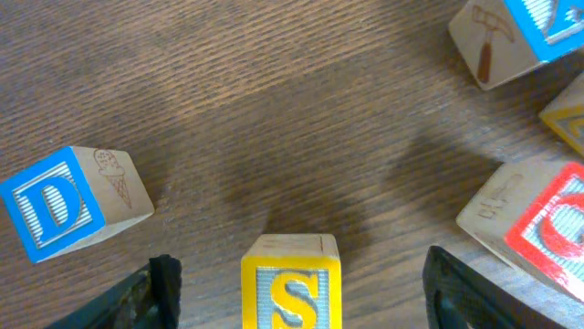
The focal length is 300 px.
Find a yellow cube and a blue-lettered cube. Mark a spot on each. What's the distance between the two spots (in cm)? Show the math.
Yellow cube: pixel (290, 261), depth ~ 9.2 cm
Blue-lettered cube: pixel (514, 35), depth ~ 8.9 cm
Offset across the image ~ 9.7 cm
Depth offset = 9.2 - 8.9 = 0.3 cm
Total distance = sqrt(offset across the image**2 + depth offset**2) = sqrt(9.7**2 + 0.3**2) = 9.7 cm
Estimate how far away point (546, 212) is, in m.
0.086
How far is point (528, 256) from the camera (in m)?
0.087
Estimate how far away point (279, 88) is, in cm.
12.7
